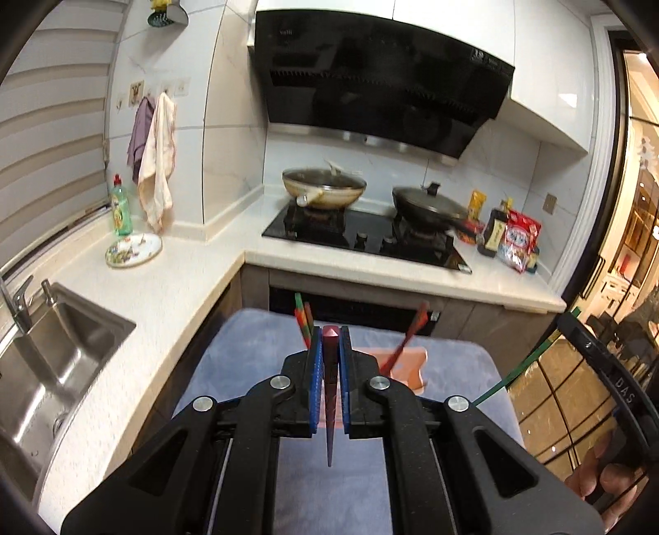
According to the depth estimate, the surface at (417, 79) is sixty-four centimetres from the camera.
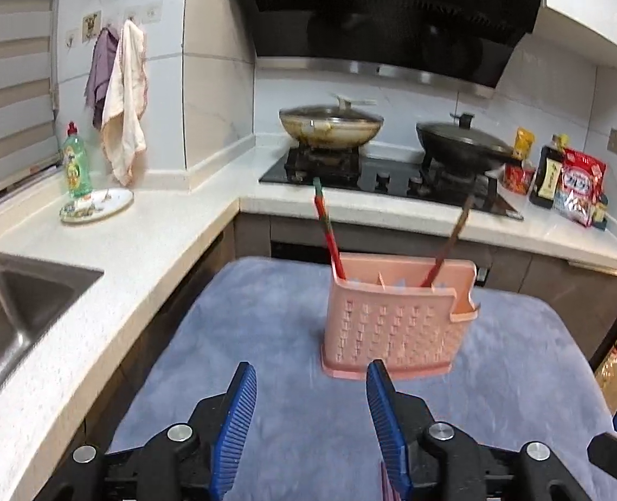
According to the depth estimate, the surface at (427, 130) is ninety-one centimetres from the camera.
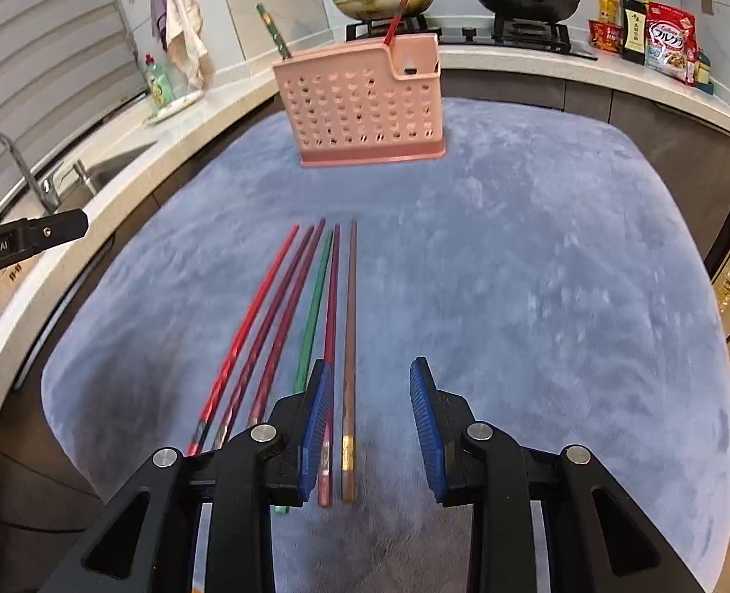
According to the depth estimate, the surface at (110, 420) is twenty-one centimetres from the camera.
